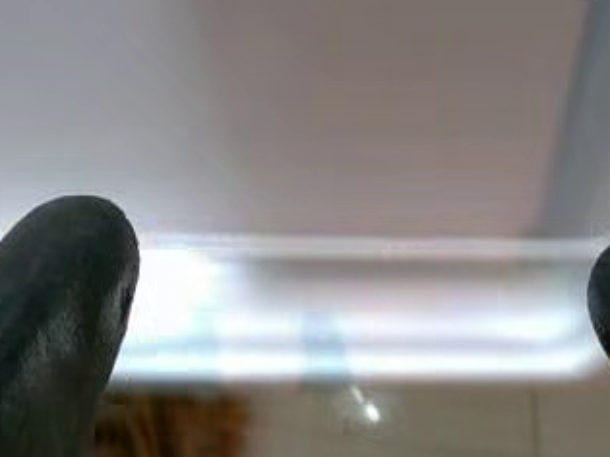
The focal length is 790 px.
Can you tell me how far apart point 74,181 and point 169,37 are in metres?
0.068

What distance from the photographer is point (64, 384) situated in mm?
76

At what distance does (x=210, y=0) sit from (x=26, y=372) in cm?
18.4

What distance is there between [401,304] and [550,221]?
5.8 centimetres

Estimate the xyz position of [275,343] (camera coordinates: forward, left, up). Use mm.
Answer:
(281, 10, -41)

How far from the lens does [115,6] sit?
240 millimetres

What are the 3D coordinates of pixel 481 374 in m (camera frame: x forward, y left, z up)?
(0.272, -0.061, -0.051)

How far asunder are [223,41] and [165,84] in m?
0.025

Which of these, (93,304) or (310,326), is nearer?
(93,304)

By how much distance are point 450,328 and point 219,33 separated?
4.97 inches

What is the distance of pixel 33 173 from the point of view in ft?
0.920

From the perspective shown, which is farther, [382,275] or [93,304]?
[382,275]

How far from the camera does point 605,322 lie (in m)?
0.098

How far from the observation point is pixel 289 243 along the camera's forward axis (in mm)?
280

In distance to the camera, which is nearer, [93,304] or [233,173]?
[93,304]

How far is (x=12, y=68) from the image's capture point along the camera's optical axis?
0.850 ft

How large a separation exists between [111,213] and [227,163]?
0.169 meters

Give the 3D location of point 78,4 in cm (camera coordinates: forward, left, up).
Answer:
(24.2, 7.0, 7.0)

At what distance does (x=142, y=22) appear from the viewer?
241 millimetres

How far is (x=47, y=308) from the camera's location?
0.246 feet

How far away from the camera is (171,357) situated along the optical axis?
0.278 meters
